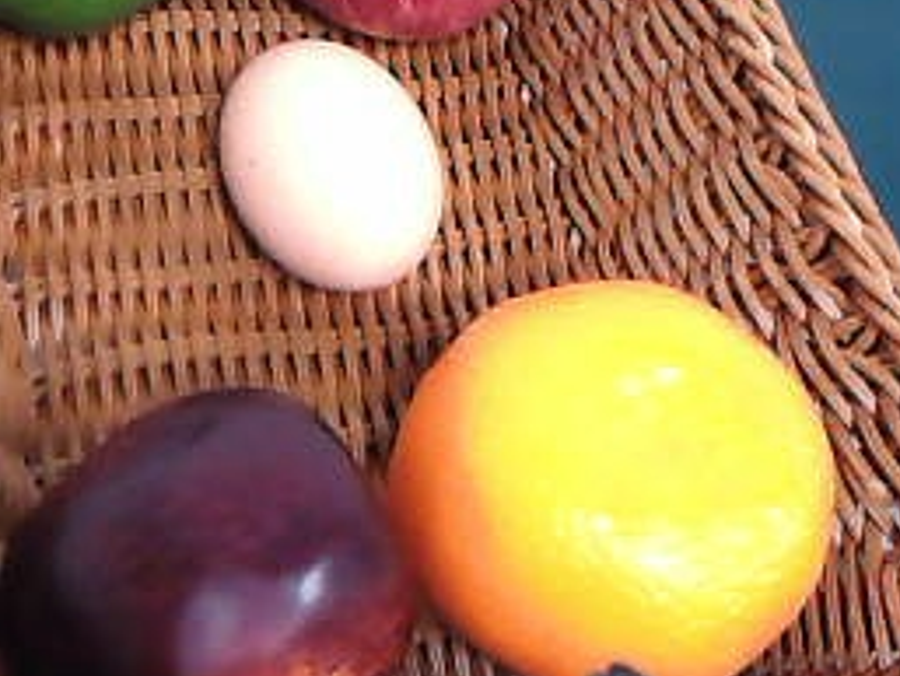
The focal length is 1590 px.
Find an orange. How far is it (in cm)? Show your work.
Position in the image: (614, 471)
Opposite edges: (462, 336), (769, 643)
Size in the image = √((769 − 462)² + (643 − 336)²) = 434 px
Actual size ≈ 7.3 cm
Distance = focal length × actual size / size in the image = 1590 × 7.3 / 434 = 26.7 cm
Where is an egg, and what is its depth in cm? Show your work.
Position in the image: (334, 173)
Opposite edges: (239, 75), (423, 258)
Size in the image = √((423 − 239)² + (258 − 75)²) = 260 px
Actual size ≈ 5.4 cm
Distance = focal length × actual size / size in the image = 1590 × 5.4 / 260 = 33.0 cm
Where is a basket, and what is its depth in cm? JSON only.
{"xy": [47, 271], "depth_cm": 33.7}
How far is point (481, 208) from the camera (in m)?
0.36
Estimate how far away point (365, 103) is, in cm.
32.3
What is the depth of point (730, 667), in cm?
27.0
